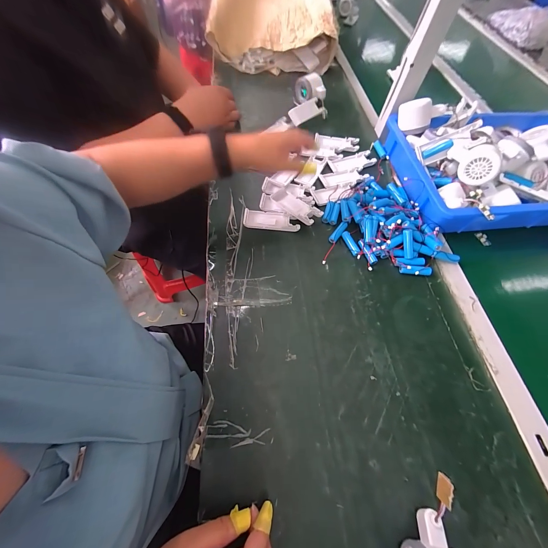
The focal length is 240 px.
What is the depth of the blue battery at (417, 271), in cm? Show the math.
Edge pixels: (398, 269), (432, 271)
Actual size ≈ 5.8 cm
Size in the image = sqrt((432 - 398)^2 + (271 - 269)^2) = 34 px
Depth = focal length * actual size / size in the image = 240 * 5.8 / 34 = 40.9 cm
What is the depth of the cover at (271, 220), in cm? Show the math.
Edge pixels: (243, 218), (300, 226)
Actual size ≈ 11.0 cm
Size in the image = sqrt((300 - 243)^2 + (226 - 218)^2) = 58 px
Depth = focal length * actual size / size in the image = 240 * 11.0 / 58 = 45.5 cm
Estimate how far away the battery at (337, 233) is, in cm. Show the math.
Edge pixels: (346, 222), (330, 242)
Actual size ≈ 4.9 cm
Size in the image = sqrt((346 - 330)^2 + (242 - 222)^2) = 26 px
Depth = focal length * actual size / size in the image = 240 * 4.9 / 26 = 45.2 cm
